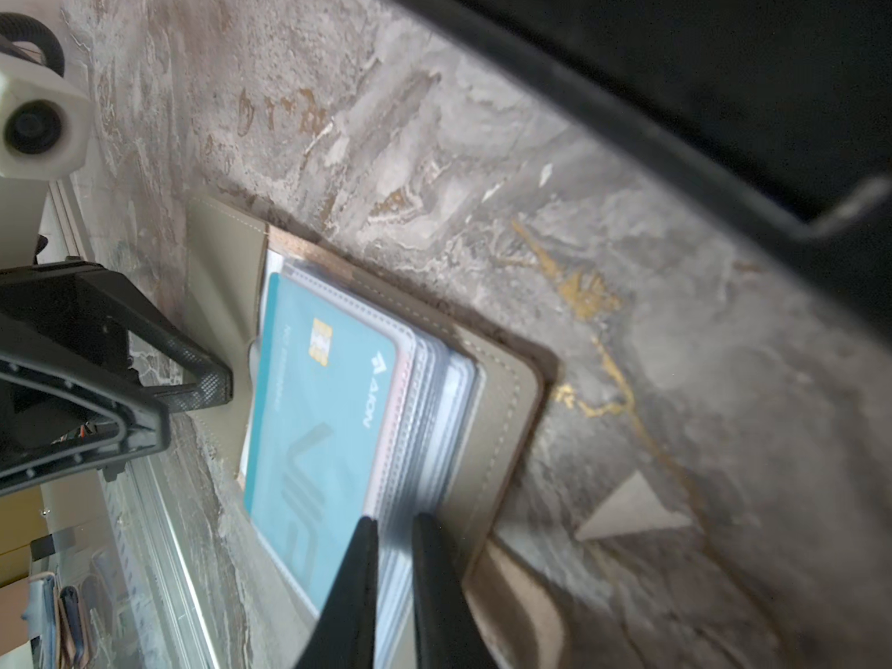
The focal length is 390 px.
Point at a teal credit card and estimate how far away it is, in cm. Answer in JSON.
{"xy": [327, 358], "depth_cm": 10.5}
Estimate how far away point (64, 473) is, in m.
0.13
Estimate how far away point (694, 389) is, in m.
0.06
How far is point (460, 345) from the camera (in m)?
0.09
